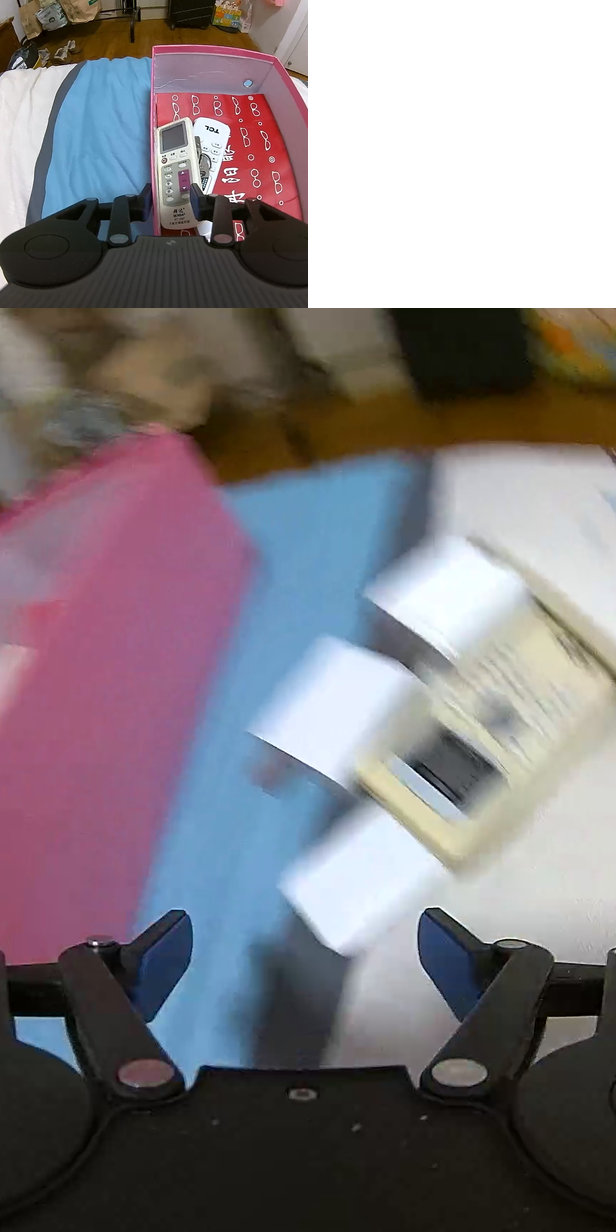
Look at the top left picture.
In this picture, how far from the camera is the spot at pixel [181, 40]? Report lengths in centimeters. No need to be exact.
110

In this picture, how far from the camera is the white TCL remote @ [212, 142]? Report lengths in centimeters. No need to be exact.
24

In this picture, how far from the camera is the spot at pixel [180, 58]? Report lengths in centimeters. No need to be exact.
23

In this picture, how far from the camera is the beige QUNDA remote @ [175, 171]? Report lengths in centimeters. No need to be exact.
21

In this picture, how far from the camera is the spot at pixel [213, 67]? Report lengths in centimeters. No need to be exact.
24

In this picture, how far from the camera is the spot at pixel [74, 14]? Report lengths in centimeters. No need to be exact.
87

